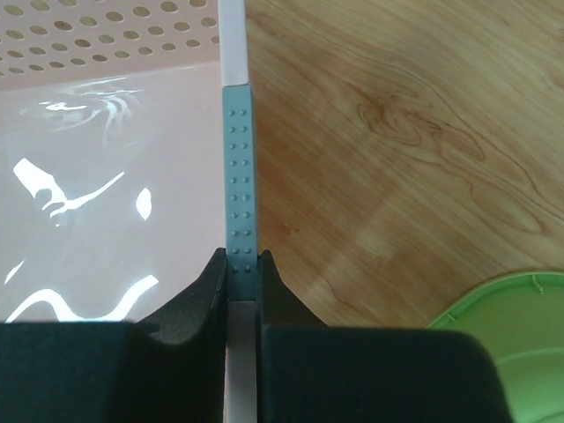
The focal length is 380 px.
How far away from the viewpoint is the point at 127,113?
0.767 feet

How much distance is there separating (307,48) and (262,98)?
4.6 centimetres

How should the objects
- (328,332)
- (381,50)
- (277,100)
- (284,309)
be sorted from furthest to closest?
(277,100), (381,50), (284,309), (328,332)

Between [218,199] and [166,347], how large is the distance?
0.608 ft

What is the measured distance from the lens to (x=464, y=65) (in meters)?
0.230

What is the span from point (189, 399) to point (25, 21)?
0.214 meters

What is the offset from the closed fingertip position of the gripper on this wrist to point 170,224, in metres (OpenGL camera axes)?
(-0.053, 0.011, -0.077)

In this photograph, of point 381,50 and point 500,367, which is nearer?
point 500,367

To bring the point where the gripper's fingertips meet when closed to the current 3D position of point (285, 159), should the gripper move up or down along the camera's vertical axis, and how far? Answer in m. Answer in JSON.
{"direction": "up", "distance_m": 0.055}

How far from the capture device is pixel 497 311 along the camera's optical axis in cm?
21.9

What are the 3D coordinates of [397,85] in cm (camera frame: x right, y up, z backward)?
(7.2, 7.9, -24.3)

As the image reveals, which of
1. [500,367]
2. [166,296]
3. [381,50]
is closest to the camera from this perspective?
[500,367]

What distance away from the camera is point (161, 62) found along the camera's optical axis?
0.225 metres

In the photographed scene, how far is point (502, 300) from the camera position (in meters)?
0.225

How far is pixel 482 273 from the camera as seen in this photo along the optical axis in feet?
0.782

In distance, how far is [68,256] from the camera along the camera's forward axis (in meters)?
0.232

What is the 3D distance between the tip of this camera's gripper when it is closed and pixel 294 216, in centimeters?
12.8

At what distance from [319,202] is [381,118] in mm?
68

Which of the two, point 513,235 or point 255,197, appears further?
point 513,235

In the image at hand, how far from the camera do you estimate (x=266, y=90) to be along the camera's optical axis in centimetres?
27.0

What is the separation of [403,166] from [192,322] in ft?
0.659

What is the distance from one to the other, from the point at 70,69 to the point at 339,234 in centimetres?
20.3

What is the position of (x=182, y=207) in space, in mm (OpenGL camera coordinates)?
(-60, 2, -226)

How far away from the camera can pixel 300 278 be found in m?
0.277

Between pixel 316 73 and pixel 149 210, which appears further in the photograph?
pixel 316 73

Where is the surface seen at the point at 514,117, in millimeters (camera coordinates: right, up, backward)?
(134, 54, -224)

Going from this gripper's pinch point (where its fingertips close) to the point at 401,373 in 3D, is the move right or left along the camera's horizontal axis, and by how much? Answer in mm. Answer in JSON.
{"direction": "right", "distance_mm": 24}
